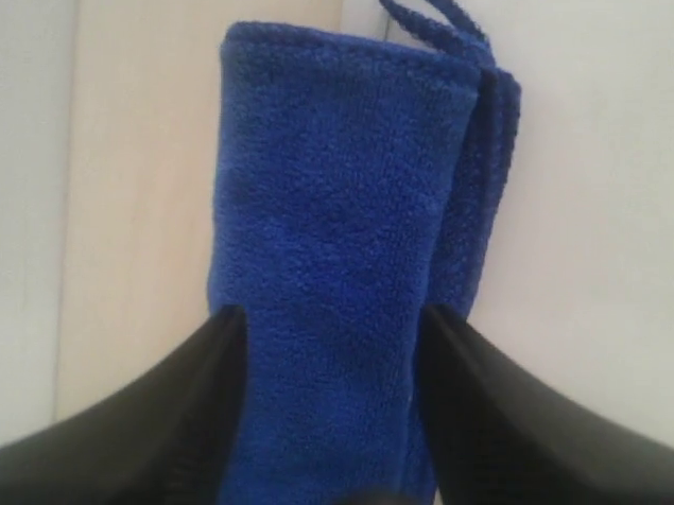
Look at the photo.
[request] is the camera less than 6.5 cm away from the point at 625,82
[reply] no
[request] is the camera less than 6 cm away from the point at 672,187
[reply] no
[request] is the camera less than 19 cm away from the point at 616,278
[reply] yes
